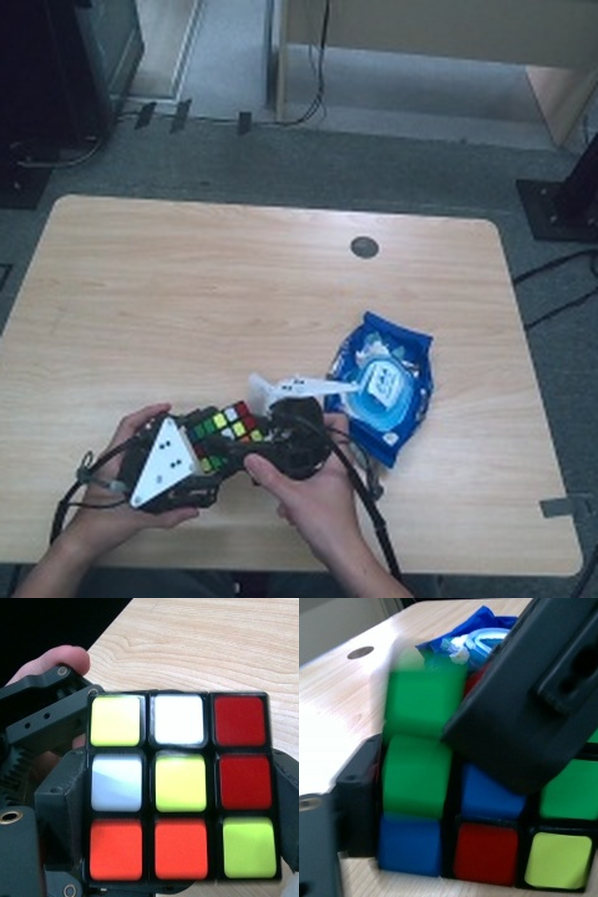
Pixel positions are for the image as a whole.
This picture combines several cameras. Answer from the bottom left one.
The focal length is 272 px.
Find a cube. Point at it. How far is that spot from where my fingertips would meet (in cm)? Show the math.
Where the fingertips would meet: pixel (172, 763), depth ≈ 11.2 cm
Cube: pixel (181, 785), depth ≈ 8.0 cm
Ahead = object depth − fingertip depth = 8.0 − 11.2 = -3.2 cm
Right of the fingertips ≈ 0.0 cm
Down from the fingertips ≈ 0.5 cm
Total distance = √(ahead² + right² + down²) = √((-3.2)² + 0.0² + 0.5²) = 3.2 cm
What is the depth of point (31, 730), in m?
0.121
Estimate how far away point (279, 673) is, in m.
0.215
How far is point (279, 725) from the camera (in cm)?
19.3
